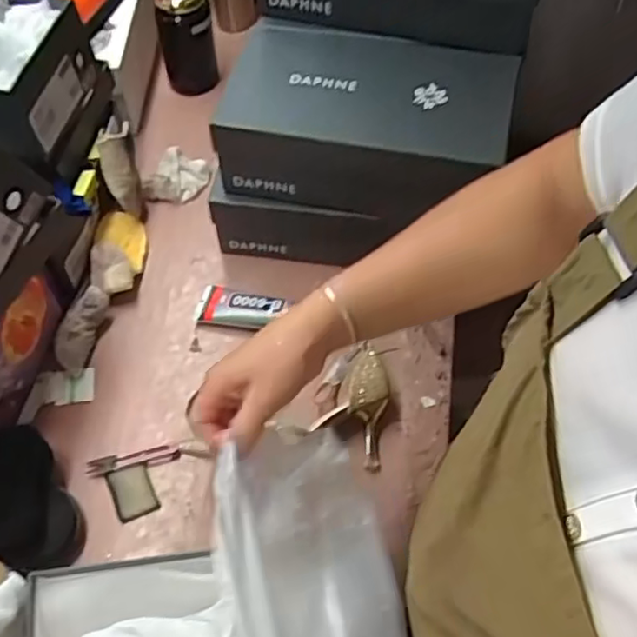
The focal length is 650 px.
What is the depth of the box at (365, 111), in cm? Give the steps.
Opposite edges: (216, 107), (506, 152)
Real size ~ 32.1 cm
Size in the image = sqrt((506 - 216)**2 + (152 - 107)**2) = 293 px
Distance = focal length * real size / size in the image = 650 * 32.1 / 293 = 71.2 cm
